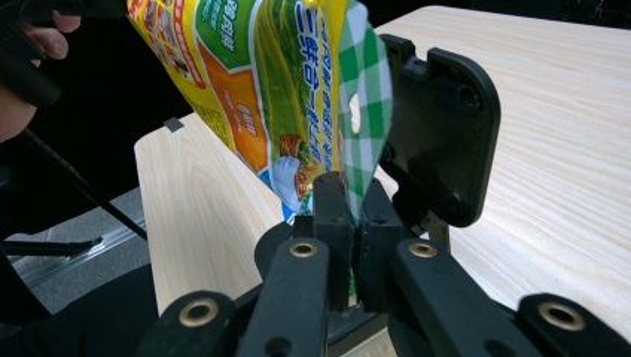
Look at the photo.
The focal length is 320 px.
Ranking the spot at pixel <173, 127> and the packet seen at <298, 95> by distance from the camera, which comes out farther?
I'd go with the spot at pixel <173, 127>.
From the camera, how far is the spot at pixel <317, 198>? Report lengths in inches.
It's about 3.5 inches away.
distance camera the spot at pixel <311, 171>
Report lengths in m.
0.141 meters or so.
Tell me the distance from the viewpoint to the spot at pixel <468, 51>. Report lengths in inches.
It's about 17.7 inches away.
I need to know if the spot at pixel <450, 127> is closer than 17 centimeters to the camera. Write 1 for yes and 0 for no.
1
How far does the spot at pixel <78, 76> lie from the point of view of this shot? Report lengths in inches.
Roughly 41.3 inches.
